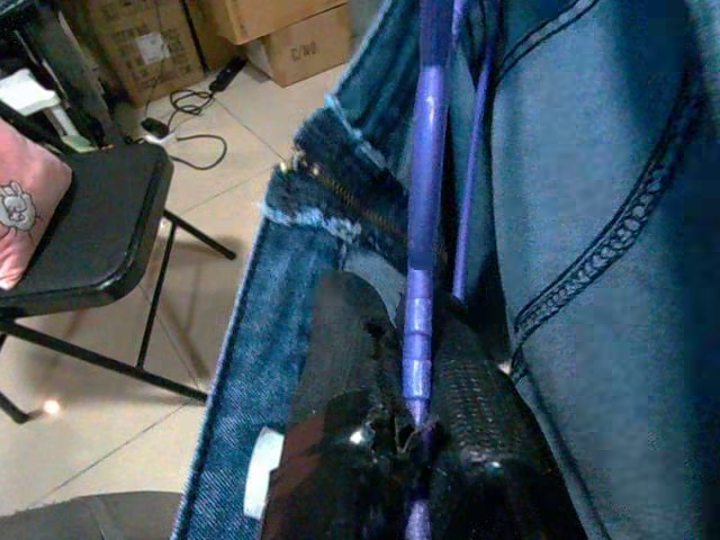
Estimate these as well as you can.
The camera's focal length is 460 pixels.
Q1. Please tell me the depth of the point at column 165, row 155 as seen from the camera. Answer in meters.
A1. about 0.858 m

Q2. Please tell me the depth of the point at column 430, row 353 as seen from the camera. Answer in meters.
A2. about 0.070 m

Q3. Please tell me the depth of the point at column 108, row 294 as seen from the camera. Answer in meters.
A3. about 0.707 m

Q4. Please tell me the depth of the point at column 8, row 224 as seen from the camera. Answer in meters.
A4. about 0.687 m

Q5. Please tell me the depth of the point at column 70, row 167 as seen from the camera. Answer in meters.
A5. about 0.858 m

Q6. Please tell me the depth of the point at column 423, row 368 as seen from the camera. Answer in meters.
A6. about 0.068 m

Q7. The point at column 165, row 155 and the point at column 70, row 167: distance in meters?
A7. about 0.186 m

